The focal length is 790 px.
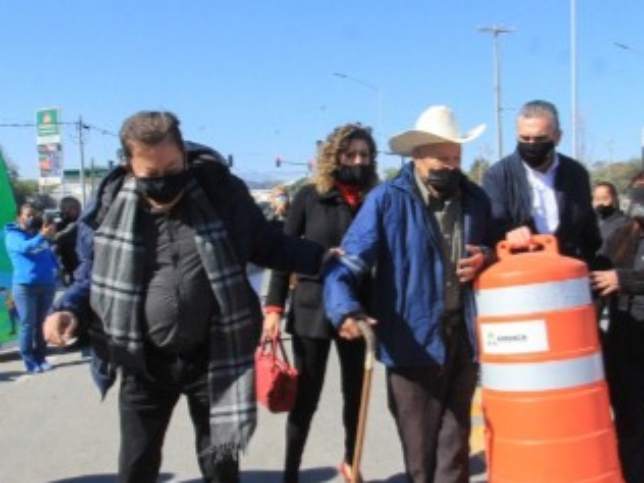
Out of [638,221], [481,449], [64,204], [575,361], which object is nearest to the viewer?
[575,361]

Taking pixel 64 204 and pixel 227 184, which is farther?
pixel 64 204

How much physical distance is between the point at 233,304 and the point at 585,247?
1915mm

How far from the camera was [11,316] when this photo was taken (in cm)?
957

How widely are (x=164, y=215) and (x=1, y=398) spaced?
539 cm

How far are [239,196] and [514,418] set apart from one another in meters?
1.43

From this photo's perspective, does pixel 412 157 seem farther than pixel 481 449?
No

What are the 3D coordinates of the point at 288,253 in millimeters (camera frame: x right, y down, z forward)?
(-137, 55, 3445)

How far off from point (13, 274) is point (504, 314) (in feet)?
24.1

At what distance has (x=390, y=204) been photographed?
3395mm

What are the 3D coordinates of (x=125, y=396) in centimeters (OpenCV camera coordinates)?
(-77, 62, 321)

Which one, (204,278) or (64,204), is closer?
(204,278)

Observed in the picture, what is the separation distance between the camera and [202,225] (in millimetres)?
3145

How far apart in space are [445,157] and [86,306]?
161cm

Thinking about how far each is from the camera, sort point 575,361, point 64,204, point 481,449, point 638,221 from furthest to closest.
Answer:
1. point 64,204
2. point 481,449
3. point 638,221
4. point 575,361

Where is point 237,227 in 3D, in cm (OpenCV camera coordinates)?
(-34, -6, 326)

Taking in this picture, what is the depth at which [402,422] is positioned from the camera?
136 inches

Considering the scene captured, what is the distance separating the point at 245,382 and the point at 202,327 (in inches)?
11.3

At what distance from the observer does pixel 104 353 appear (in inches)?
126

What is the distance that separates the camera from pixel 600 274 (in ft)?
11.4

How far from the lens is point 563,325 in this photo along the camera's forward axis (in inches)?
120

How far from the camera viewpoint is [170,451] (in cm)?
549

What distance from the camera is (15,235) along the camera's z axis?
29.2ft
